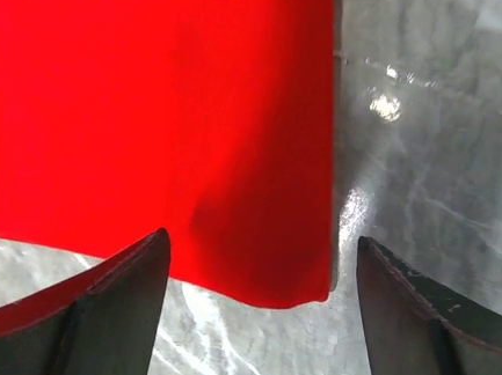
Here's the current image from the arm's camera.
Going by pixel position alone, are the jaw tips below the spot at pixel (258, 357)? No.
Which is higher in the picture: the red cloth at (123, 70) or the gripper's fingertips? The red cloth at (123, 70).
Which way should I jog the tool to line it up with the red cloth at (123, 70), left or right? Left.
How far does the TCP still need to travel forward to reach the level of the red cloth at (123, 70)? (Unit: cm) About 6.3 cm.
